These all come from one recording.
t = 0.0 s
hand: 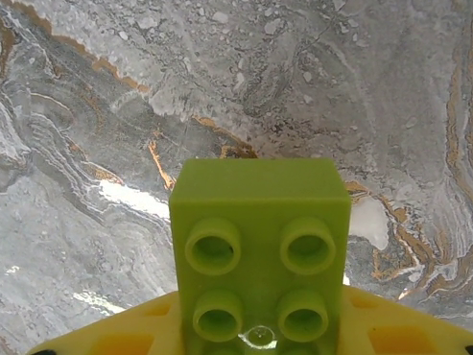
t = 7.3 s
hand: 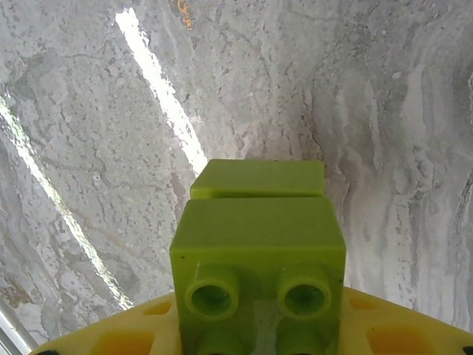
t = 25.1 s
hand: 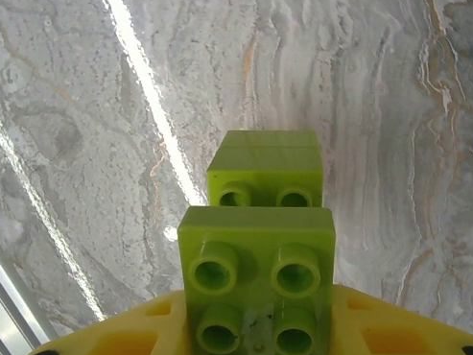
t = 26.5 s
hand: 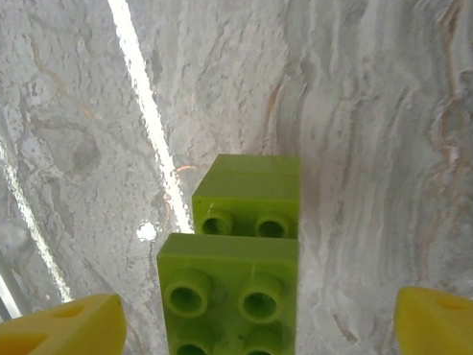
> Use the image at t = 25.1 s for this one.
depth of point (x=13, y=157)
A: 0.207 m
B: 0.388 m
A
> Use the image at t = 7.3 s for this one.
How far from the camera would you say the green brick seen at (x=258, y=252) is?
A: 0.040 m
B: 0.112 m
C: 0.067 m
C
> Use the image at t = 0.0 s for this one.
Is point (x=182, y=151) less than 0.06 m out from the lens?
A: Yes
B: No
B
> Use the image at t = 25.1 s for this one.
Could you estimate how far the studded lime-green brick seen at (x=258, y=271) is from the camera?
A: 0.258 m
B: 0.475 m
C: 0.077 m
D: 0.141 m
C
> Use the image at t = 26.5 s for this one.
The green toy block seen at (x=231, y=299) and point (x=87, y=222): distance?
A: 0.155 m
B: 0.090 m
A
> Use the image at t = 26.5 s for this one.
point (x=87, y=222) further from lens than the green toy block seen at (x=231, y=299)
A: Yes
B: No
A
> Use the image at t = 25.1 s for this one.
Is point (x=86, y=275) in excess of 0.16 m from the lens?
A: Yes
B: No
A
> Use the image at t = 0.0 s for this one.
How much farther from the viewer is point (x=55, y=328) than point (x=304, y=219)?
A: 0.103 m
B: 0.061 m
A
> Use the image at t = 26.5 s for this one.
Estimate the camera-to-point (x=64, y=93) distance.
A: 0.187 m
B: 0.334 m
A
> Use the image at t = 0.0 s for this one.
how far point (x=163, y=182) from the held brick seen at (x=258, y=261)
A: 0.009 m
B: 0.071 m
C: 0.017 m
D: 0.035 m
B
